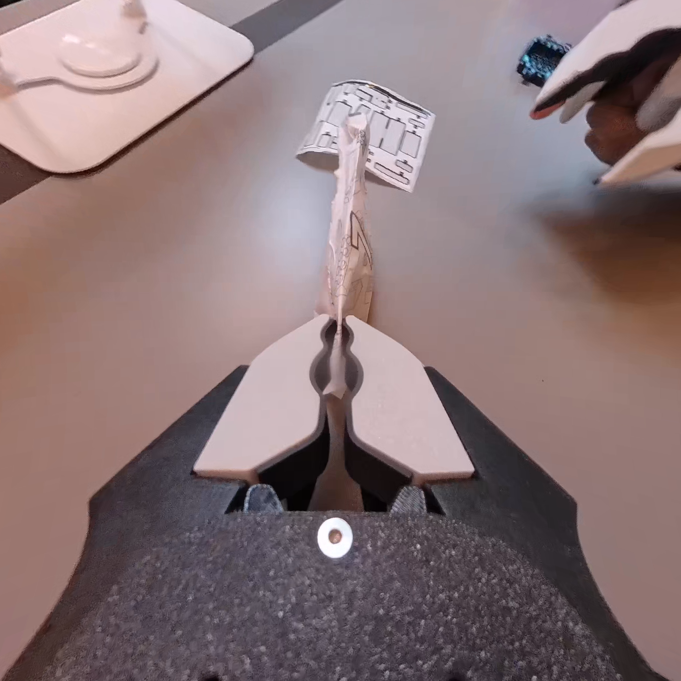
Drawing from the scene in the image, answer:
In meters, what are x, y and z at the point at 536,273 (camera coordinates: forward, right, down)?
(0.223, 0.152, -0.052)

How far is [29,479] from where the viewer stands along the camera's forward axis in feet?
0.470

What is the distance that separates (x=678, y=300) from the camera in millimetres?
227

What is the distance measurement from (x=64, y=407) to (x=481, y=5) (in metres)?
0.600

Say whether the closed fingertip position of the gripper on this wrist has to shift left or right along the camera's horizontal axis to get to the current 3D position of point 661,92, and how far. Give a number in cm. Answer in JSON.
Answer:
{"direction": "right", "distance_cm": 19.8}

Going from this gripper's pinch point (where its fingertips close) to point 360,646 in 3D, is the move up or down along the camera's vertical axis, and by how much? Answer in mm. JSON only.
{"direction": "down", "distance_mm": 51}

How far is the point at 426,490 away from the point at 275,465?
34 millimetres

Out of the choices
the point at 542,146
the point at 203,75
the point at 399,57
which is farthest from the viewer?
the point at 399,57

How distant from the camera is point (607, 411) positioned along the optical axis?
0.619 feet

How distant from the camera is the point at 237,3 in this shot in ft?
1.006

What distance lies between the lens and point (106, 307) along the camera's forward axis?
17.8 cm

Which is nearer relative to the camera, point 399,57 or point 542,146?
point 542,146

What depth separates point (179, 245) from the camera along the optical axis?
0.653 ft

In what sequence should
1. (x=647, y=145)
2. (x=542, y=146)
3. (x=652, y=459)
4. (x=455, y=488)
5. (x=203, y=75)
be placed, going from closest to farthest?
1. (x=455, y=488)
2. (x=647, y=145)
3. (x=652, y=459)
4. (x=203, y=75)
5. (x=542, y=146)

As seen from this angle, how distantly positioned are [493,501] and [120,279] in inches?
8.96

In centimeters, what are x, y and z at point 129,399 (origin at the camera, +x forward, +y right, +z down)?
(16.1, -11.9, 3.3)

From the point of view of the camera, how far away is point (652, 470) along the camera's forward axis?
0.178m

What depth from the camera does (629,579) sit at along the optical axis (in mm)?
156

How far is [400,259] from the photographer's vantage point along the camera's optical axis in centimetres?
21.4

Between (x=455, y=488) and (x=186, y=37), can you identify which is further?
(x=186, y=37)

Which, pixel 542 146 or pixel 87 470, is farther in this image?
pixel 542 146

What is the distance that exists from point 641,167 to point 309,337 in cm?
20.1

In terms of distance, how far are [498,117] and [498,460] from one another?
35.5 cm

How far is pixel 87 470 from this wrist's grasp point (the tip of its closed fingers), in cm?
15.1

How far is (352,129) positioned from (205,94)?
8.52 inches

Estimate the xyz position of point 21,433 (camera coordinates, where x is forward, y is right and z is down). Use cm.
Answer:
(15.0, -16.7, 4.9)

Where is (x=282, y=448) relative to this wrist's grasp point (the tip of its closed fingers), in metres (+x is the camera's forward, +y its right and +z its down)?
(-0.076, -0.013, 0.035)
